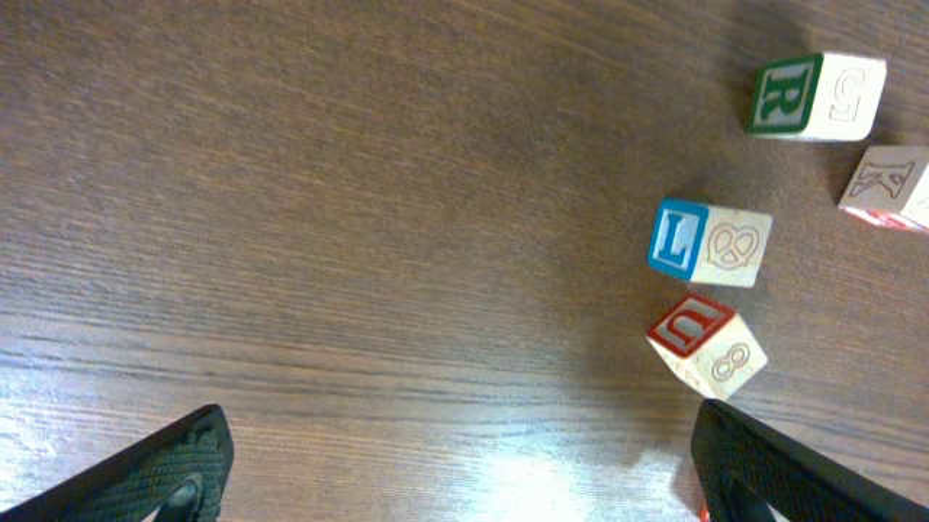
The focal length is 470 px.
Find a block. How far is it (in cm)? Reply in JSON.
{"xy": [817, 89], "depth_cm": 17.4}
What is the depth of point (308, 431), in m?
0.195
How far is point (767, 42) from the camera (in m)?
0.199
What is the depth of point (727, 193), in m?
0.212
